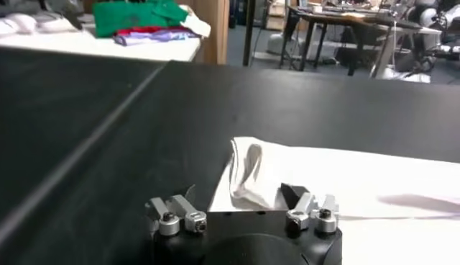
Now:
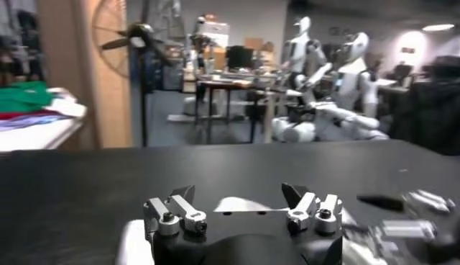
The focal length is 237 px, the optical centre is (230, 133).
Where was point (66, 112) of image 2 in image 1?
[195, 30]
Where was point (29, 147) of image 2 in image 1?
[178, 59]
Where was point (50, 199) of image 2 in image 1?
[229, 107]
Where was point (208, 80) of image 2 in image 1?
[307, 12]
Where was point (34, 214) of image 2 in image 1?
[223, 118]
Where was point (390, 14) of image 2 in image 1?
out of view
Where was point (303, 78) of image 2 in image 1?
[434, 13]
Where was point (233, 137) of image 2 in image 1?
hidden
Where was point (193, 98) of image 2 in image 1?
[280, 35]
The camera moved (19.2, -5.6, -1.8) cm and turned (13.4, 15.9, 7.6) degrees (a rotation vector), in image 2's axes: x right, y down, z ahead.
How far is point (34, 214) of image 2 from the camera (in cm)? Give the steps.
Match in image 1: (223, 118)
Lens distortion: small
Corrected for the turn = (223, 118) rotated by (-13.4, -15.9, -7.6) degrees = (156, 180)
Parallax in x = 156 - 34 = 122 px
Pixels from centre = 156 - 230 = -74 px
Depth = (focal length · move right - pixels from centre · move ahead) / parallax = (237 · 19.2 - (-74) · (-1.8)) / 122 = (4550.4 - 133.2) / 122 = 4417.2 / 122 = 36.2 cm
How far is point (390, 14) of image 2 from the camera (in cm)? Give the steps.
Match in image 1: out of view, so can't triangulate
Depth by eye ≈ 624.0 cm
